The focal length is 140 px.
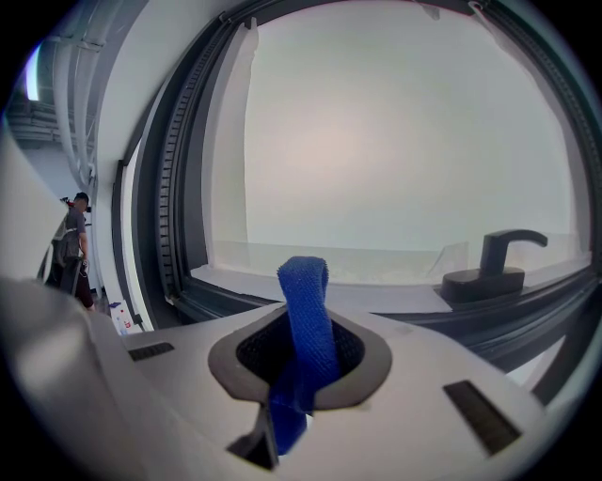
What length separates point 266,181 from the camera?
0.593 feet

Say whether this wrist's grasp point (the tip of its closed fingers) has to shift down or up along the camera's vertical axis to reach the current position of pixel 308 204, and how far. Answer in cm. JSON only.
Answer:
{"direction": "up", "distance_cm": 9.1}

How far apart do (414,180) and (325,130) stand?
11.8cm

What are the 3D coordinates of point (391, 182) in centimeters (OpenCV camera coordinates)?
(9.4, -5.7, 13.1)

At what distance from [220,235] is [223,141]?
16.8cm

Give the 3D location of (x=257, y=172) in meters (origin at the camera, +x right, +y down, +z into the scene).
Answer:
(-0.065, -0.091, 0.185)

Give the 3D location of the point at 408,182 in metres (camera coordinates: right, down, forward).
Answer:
(0.111, -0.057, 0.124)

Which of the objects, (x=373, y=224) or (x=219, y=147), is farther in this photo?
(x=219, y=147)

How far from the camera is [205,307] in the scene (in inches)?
5.79

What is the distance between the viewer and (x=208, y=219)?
0.22m

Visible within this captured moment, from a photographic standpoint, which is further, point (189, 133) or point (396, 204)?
point (189, 133)

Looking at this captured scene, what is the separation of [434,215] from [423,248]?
0.121ft

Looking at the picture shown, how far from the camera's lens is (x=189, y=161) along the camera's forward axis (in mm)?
176

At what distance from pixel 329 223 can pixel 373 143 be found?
10.5 cm

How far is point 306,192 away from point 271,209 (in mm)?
52

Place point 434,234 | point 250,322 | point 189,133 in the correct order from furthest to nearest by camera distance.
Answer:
point 189,133 → point 434,234 → point 250,322

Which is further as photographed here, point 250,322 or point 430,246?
point 430,246

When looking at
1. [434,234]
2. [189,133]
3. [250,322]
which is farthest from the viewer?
[189,133]

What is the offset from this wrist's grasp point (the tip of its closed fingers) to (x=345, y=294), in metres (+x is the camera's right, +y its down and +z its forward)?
(0.050, 0.005, 0.027)

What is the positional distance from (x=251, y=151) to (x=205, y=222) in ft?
0.46

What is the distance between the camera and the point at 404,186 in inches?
4.96

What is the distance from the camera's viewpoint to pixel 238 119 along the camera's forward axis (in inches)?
7.51

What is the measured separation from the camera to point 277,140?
17.1 centimetres

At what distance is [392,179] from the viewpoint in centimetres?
13.0

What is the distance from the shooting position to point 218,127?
8.11 inches

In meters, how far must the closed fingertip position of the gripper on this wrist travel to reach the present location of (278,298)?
0.04

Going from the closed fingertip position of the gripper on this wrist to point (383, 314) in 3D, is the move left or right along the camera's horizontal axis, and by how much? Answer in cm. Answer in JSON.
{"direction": "right", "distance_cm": 7.1}
